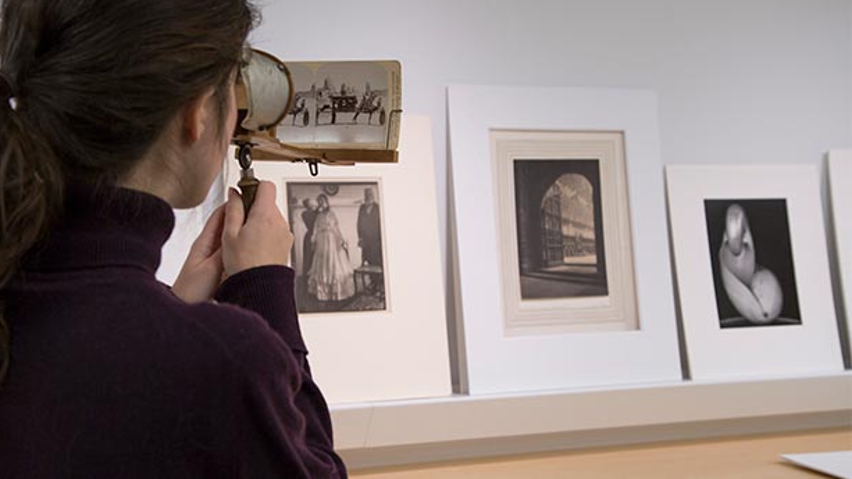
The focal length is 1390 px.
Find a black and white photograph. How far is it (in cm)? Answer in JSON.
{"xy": [559, 229], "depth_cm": 245.6}
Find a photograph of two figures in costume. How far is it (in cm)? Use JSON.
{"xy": [338, 246], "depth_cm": 234.0}
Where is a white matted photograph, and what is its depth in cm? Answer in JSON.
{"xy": [559, 240], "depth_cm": 245.2}
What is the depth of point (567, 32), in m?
2.532
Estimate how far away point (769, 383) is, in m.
2.421
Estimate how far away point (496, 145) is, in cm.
244.2
